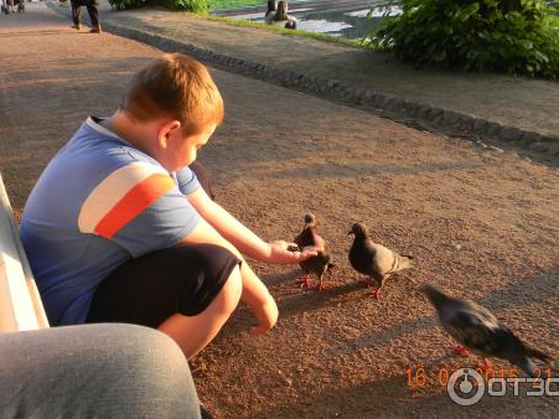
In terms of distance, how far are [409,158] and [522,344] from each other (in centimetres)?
325

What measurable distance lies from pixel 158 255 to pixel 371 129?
4701mm

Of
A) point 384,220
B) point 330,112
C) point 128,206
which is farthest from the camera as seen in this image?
point 330,112

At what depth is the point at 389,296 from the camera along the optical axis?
11.1 ft

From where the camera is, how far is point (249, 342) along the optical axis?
2.94 meters

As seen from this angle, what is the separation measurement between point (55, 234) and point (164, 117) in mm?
571

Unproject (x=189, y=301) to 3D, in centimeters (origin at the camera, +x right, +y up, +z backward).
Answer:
(-32, -32, -222)

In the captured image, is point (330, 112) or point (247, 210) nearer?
point (247, 210)

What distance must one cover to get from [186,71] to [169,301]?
831 mm

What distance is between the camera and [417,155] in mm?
5716

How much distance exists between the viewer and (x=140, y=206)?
2069 mm

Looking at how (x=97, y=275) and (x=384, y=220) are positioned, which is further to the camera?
(x=384, y=220)

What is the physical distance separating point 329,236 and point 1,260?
250 cm

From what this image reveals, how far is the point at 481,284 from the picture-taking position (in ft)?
11.3

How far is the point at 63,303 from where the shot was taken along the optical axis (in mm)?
2265

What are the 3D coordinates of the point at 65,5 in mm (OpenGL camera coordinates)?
(-7897, 7511, -23209)

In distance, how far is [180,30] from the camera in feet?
46.6

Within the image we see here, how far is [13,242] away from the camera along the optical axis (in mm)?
2111

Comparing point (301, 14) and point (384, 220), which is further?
point (301, 14)

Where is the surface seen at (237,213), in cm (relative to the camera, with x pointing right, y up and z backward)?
(-30, -3, -446)

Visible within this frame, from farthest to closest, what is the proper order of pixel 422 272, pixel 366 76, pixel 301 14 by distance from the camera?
1. pixel 301 14
2. pixel 366 76
3. pixel 422 272

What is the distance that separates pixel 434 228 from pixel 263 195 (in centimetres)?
132

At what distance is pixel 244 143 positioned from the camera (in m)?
6.16
